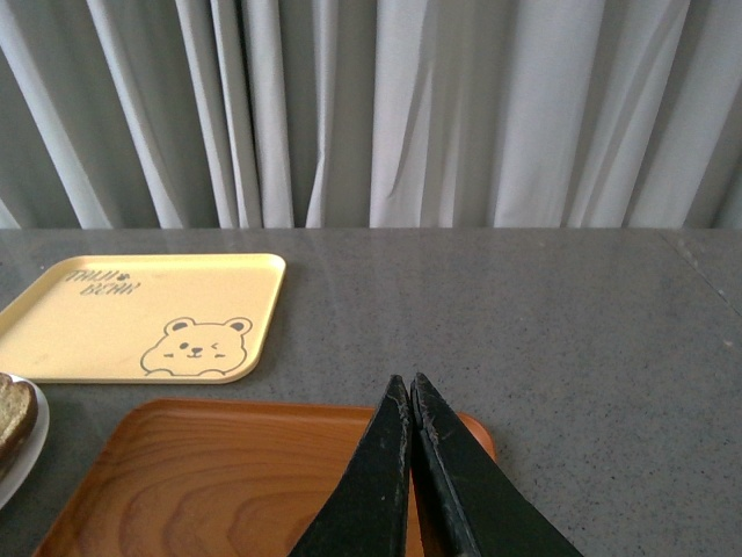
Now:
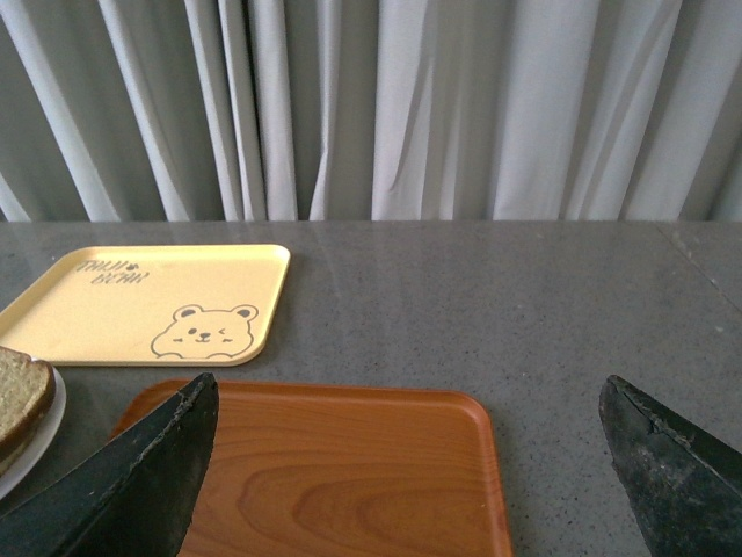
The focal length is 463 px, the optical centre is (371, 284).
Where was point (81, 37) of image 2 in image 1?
[70, 40]
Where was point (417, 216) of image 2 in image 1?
[416, 223]
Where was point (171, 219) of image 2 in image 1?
[164, 226]
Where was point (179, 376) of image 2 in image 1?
[169, 395]
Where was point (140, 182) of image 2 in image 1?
[133, 188]
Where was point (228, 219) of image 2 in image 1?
[223, 227]
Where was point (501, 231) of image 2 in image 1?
[502, 239]
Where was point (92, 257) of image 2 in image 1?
[82, 266]
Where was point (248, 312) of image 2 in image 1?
[242, 325]
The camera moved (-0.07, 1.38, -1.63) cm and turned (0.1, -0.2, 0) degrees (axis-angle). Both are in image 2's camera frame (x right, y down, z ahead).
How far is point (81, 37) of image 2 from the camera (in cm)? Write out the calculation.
Same point in image 1: (70, 40)
Lens distortion: small
With the camera's turn undone = (70, 40) rotated by (-0.1, 0.2, 0) degrees = (73, 42)
Disparity in x = 73 - 81 = -8 px, too small to triangulate
Depth ≈ 59.8 cm
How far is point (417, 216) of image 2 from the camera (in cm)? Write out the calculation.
Same point in image 1: (416, 223)
Lens distortion: small
With the camera's turn undone = (416, 223) rotated by (-0.1, 0.2, 0) degrees = (418, 224)
Disparity in y = 224 - 216 = 8 px, too small to triangulate
Depth ≈ 69.2 cm
